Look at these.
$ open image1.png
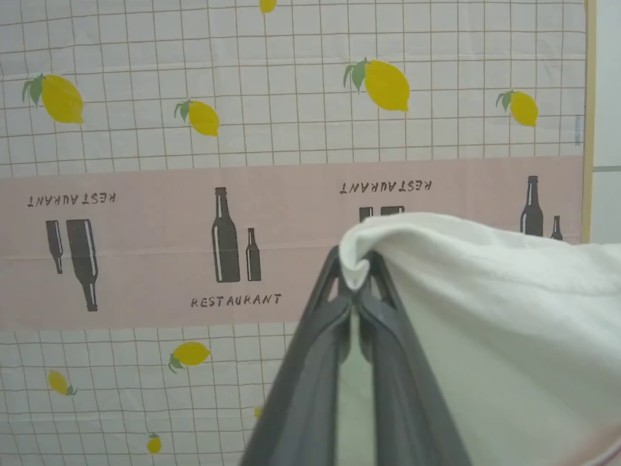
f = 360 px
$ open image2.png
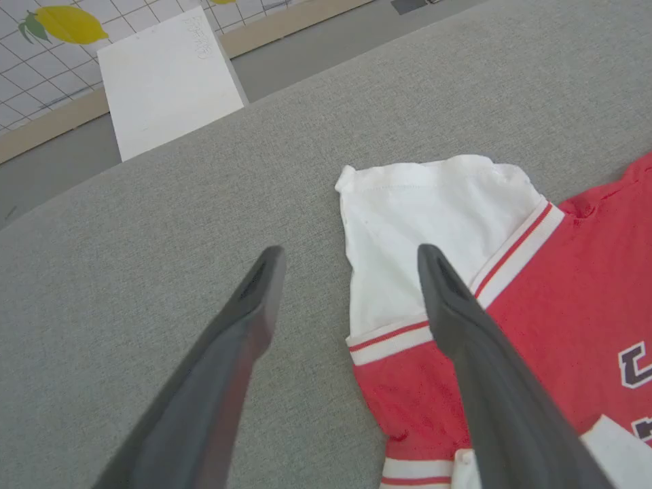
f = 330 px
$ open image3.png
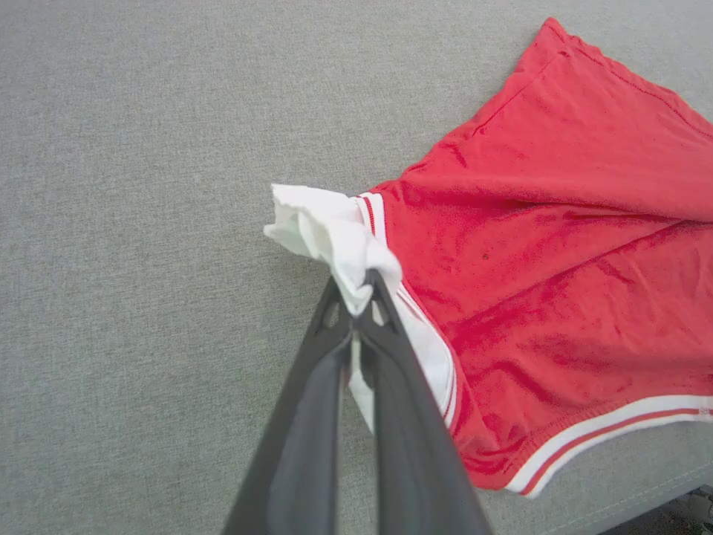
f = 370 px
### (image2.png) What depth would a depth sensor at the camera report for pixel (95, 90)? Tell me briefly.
Depth: 0.681 metres.

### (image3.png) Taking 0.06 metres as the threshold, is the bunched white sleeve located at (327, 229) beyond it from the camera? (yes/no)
Yes

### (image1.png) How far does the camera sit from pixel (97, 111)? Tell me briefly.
The depth is 0.655 metres.

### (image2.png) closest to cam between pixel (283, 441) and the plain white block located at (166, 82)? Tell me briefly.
Pixel (283, 441) is closer to the camera.

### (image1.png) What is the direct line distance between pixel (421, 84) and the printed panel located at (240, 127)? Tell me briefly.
It comes to 0.337 metres.

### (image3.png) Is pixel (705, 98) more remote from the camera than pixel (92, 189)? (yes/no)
Yes

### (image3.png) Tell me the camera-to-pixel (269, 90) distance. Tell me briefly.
Depth: 0.254 metres.

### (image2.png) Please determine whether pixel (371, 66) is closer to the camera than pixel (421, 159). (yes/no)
No

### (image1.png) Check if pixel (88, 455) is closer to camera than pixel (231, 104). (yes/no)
No

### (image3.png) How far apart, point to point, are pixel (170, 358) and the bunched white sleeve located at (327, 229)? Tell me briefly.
They're about 0.139 metres apart.

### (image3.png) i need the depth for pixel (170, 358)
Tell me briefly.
Close to 0.188 metres.

